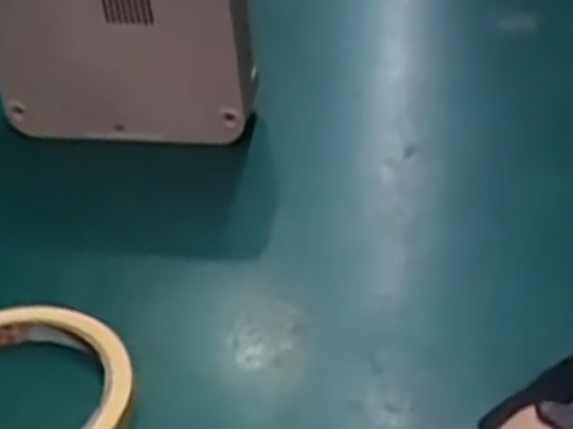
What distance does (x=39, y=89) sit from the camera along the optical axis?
0.49 m

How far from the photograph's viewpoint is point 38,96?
1.619 ft

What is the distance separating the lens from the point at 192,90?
465 mm

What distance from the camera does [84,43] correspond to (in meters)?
0.47

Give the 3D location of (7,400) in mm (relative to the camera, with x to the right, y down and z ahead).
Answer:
(-113, 76, 384)

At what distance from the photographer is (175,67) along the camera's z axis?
18.17 inches

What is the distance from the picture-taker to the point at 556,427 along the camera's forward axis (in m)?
0.25

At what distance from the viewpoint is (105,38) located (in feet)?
1.52

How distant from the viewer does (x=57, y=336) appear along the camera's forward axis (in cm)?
38.2

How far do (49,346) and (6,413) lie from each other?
31 millimetres

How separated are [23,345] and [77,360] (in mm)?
22

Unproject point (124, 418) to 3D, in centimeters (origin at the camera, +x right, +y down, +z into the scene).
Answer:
(-5.9, 7.5, 34.3)

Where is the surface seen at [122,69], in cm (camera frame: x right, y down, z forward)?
(-7.9, -6.9, 47.0)

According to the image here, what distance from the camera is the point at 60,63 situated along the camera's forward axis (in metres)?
0.48
